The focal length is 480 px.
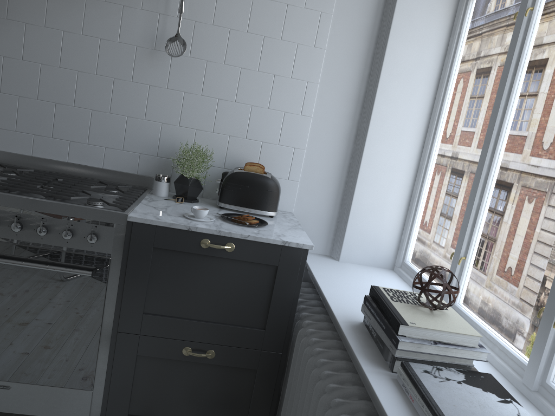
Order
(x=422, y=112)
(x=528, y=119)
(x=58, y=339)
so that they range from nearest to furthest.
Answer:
(x=528, y=119) < (x=58, y=339) < (x=422, y=112)

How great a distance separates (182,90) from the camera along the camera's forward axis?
233 cm

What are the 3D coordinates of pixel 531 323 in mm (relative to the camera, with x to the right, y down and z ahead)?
(791, 359, 1497)

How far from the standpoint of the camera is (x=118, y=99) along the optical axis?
2313mm

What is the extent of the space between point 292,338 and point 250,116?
1091mm

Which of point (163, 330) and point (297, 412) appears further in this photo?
point (163, 330)

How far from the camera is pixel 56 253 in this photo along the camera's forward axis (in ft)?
5.97

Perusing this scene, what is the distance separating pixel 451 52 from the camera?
2303mm

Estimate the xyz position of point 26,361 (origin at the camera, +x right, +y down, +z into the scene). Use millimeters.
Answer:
(-986, 602, 1890)

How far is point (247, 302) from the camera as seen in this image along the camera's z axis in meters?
1.94

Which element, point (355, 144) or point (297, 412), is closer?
point (297, 412)

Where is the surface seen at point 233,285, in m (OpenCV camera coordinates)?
(-0.17, 0.31, 1.92)

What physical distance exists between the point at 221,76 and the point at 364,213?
99 centimetres

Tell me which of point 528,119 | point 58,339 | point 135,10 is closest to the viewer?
point 528,119

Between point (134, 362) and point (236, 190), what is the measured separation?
85 centimetres

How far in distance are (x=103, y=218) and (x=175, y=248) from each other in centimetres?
29

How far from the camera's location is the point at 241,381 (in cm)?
201

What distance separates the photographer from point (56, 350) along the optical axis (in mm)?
1893

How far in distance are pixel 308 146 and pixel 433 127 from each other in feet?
2.04

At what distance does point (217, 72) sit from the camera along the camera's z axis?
2334mm

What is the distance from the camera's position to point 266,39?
233 centimetres

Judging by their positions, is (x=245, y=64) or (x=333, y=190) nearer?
(x=245, y=64)

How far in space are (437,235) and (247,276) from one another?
35.8 inches
